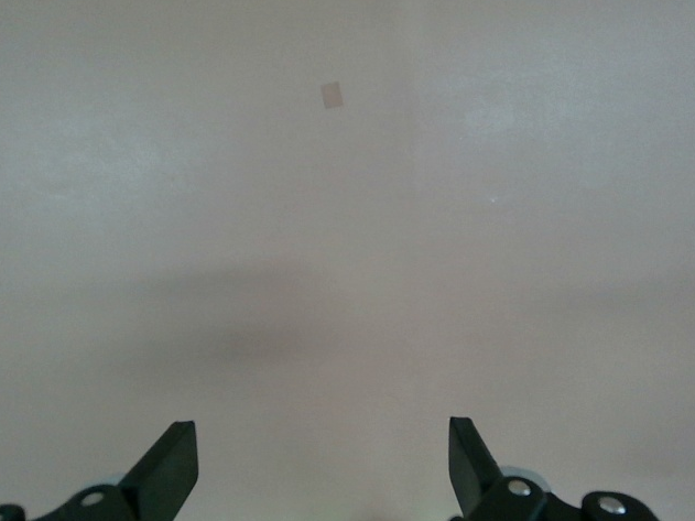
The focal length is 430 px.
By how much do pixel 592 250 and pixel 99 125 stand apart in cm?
66.5

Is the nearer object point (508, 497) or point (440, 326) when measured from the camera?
point (508, 497)

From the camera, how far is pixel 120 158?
22.17 inches

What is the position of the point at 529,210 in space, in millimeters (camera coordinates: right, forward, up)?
(237, 551, 64)

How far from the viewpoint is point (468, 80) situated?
1.721 ft

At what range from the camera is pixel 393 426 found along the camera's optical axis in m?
0.620

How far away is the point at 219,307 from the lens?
59.7cm

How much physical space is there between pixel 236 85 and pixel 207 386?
1.367 ft

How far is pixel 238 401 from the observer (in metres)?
0.623

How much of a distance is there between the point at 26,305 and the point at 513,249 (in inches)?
26.91

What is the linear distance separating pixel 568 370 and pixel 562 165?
0.283 metres

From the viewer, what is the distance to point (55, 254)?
0.592 metres

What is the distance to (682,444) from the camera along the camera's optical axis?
60.5cm

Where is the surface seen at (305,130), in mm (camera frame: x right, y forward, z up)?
(-53, 546, 165)

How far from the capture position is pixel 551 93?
1.715 feet

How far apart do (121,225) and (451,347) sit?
0.482 meters

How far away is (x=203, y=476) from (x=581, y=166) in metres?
0.697

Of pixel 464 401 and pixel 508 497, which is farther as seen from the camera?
pixel 464 401

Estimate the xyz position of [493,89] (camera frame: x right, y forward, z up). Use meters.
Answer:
(0.181, 0.525, 0.211)

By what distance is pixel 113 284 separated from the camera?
0.597 metres

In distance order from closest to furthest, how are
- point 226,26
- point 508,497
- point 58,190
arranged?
point 508,497 < point 226,26 < point 58,190

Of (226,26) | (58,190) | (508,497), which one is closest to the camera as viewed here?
(508,497)

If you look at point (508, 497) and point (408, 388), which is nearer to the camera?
point (508, 497)
